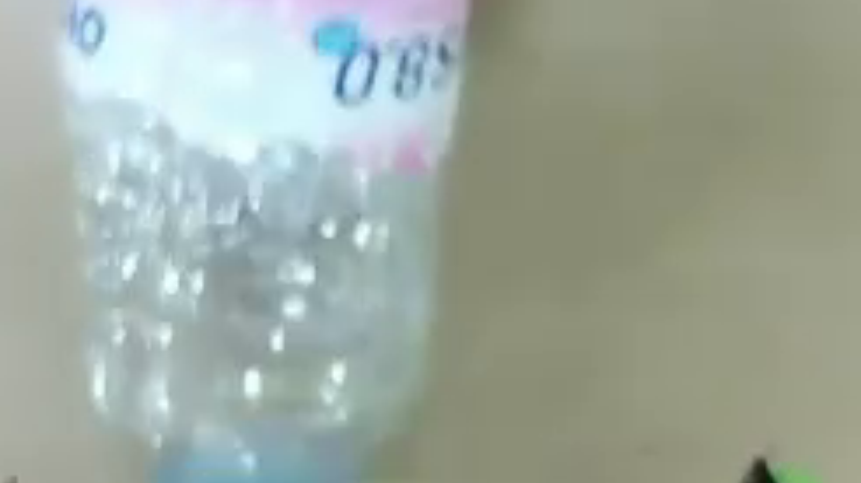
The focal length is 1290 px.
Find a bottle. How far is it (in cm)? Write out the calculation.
Location: (271, 50)
Edges: (64, 37), (462, 66)
Size in the image = √((462 − 64)² + (66 − 37)²) = 399 px
Actual size ≈ 5.3 cm
Depth = focal length × actual size ÷ size in the image = 1290 × 5.3 ÷ 399 = 17.1 cm
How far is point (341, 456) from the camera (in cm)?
19.6
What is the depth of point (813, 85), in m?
0.20
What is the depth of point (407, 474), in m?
0.24
